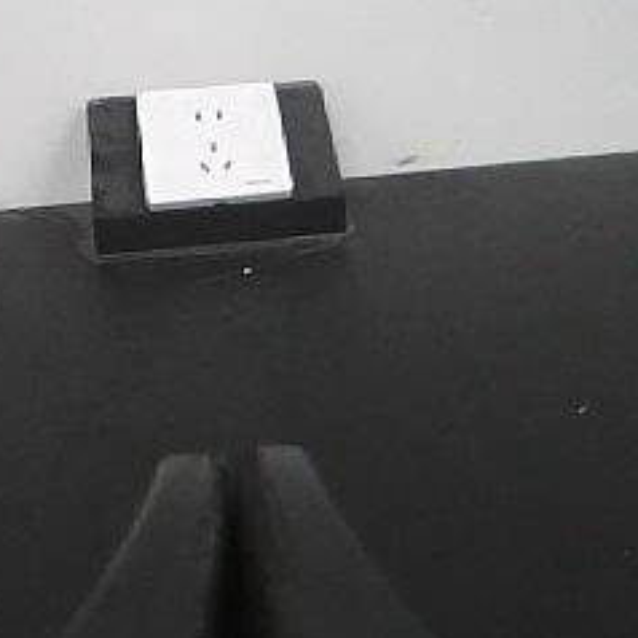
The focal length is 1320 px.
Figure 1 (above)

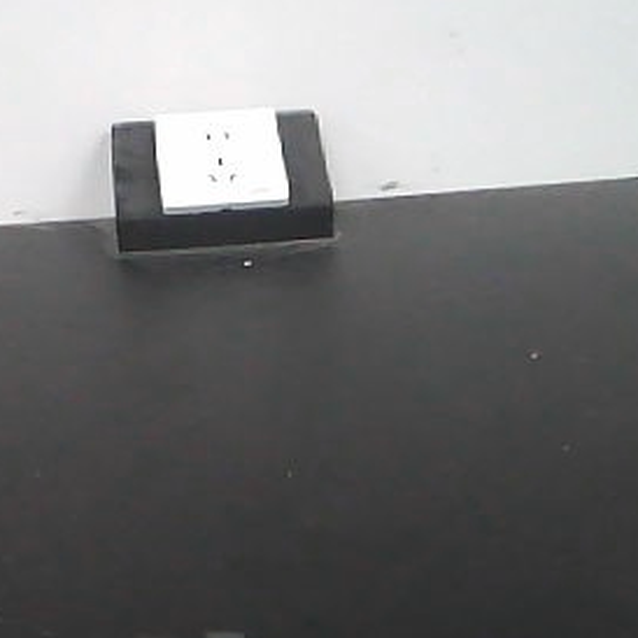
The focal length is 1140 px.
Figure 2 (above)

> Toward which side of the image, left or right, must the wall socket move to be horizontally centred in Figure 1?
right
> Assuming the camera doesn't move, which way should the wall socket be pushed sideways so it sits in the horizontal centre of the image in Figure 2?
right
